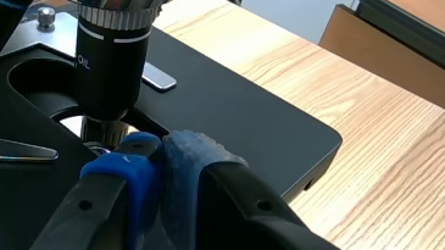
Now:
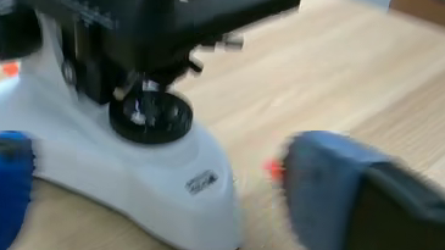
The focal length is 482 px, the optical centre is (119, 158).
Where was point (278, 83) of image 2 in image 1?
hidden
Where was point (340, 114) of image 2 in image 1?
[310, 212]
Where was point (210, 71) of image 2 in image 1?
hidden
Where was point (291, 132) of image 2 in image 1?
hidden
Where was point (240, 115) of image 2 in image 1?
hidden
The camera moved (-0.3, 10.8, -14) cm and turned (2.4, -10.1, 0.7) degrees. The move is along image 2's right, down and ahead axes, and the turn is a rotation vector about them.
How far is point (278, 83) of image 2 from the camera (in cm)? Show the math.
In image 1: hidden, so can't triangulate
Depth by eye ~ 56.1 cm
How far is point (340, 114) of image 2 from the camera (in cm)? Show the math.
In image 1: (310, 212)
Lens distortion: small
With the camera's turn undone = (310, 212) rotated by (-2.4, 10.1, -0.7) degrees = (419, 236)
Parallax in y = 236 - 114 = 122 px
Pixels from centre = 236 - 158 = 78 px
Depth = (focal length * move down - pixels from centre * move ahead) / parallax = (482 * 10.8 - 78 * (-14)) / 122 = (5205.6 - (-1092)) / 122 = 6297.6 / 122 = 51.6 cm
